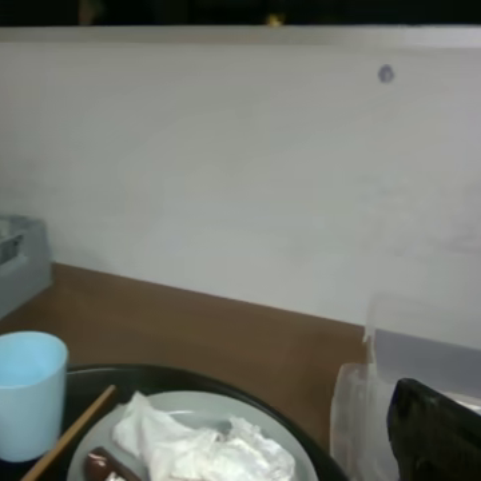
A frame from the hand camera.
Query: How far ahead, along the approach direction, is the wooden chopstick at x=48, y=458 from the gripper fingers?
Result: 17.3 cm
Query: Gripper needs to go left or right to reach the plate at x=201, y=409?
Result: right
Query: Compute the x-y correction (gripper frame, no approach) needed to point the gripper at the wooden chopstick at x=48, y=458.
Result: 10.8 cm left, 23.7 cm down
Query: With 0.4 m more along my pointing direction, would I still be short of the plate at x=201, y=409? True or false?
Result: false
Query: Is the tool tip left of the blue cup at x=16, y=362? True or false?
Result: false
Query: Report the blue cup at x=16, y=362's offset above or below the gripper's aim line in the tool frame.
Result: 18.2 cm down
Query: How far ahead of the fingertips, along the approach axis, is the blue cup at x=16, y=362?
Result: 22.5 cm
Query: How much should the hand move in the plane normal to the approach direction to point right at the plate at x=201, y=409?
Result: 1.8 cm right, 24.1 cm down
